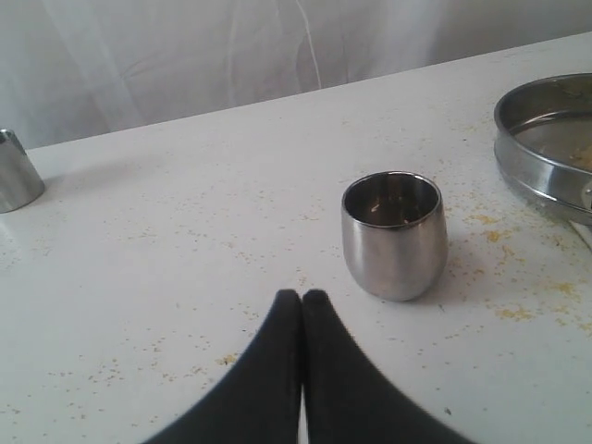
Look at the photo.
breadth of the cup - 7 cm
